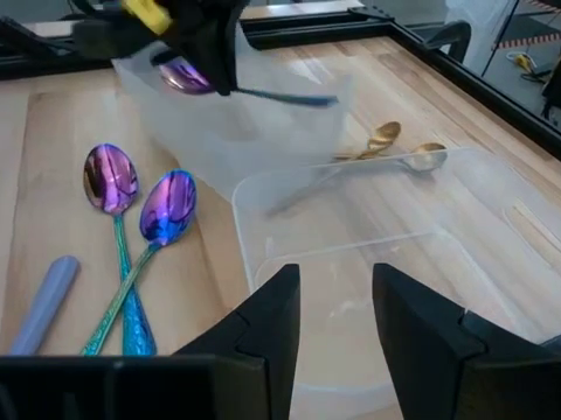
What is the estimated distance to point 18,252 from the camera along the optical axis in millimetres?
296

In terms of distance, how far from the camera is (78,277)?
28.2cm

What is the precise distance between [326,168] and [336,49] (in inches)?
11.63

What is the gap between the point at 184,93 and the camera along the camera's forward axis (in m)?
0.372

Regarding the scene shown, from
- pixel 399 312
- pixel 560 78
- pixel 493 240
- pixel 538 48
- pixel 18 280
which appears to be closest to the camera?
pixel 399 312

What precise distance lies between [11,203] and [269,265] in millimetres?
227

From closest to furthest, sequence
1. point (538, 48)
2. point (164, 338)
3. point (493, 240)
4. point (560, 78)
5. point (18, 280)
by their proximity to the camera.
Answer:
1. point (164, 338)
2. point (18, 280)
3. point (493, 240)
4. point (560, 78)
5. point (538, 48)

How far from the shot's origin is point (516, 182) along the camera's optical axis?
36.7cm

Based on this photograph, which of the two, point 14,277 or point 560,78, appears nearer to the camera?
point 14,277

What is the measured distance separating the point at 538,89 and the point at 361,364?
2692mm

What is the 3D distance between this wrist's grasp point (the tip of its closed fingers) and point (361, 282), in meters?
0.182

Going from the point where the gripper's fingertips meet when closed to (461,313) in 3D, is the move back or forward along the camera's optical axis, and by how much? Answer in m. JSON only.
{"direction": "back", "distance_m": 0.036}

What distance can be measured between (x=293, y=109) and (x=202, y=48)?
0.486ft

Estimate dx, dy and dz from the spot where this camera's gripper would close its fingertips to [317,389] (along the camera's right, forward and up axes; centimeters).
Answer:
(0.5, 11.7, -8.9)

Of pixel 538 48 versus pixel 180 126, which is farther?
pixel 538 48

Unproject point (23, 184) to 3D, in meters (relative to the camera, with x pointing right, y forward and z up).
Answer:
(-0.227, 0.350, 0.022)

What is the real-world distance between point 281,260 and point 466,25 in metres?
0.491

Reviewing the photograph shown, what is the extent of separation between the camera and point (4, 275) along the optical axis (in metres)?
0.282

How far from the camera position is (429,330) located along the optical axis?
0.070 metres

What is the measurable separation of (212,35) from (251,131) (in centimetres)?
12.8

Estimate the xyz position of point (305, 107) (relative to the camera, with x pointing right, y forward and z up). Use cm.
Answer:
(3.0, 44.1, 11.9)

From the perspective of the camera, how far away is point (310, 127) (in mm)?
425

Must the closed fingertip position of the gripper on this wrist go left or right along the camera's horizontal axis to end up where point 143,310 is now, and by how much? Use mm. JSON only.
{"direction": "left", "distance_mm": 110}

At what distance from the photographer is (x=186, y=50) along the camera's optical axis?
0.315 meters

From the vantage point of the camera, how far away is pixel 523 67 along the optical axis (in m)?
2.472

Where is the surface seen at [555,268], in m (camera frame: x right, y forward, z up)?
(0.225, 0.292, -0.048)

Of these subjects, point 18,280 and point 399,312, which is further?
point 18,280
